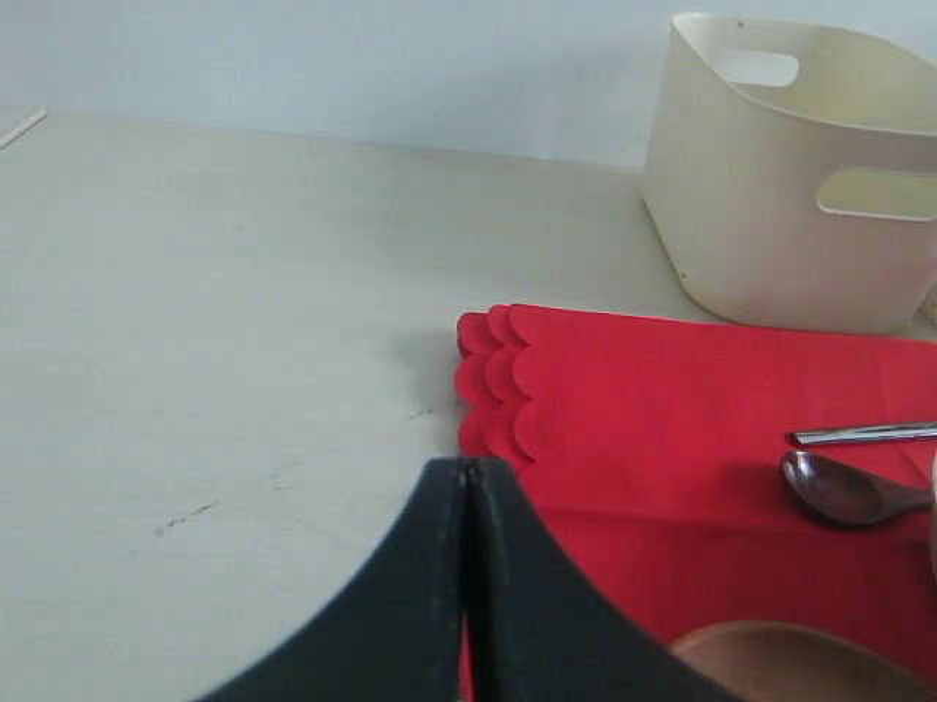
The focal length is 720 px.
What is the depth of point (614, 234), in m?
0.570
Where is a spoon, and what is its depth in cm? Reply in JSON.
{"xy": [841, 493], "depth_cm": 34.6}
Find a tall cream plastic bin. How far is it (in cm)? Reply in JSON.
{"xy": [792, 193], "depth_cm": 40.9}
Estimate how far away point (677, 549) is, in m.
0.321
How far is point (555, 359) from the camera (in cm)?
39.3
